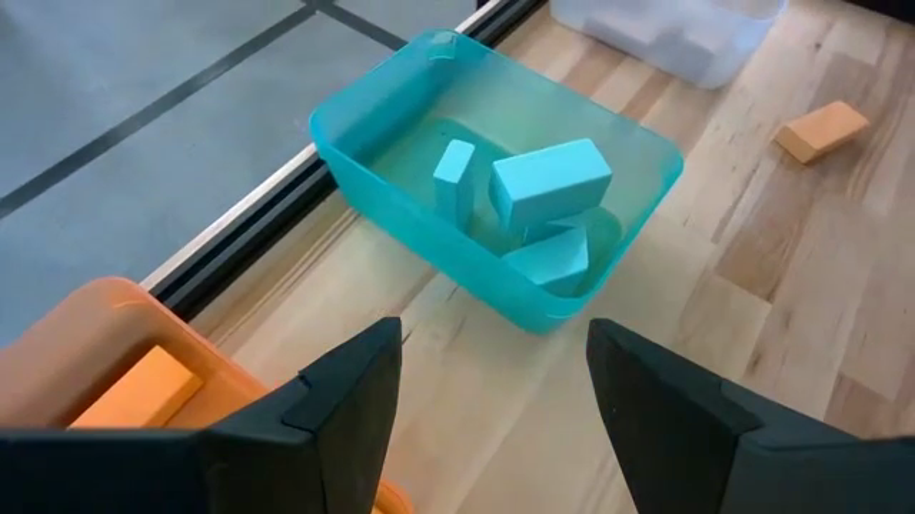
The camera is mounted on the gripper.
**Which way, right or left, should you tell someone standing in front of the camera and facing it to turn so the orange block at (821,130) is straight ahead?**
left

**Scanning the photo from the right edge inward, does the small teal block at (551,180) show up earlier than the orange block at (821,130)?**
no

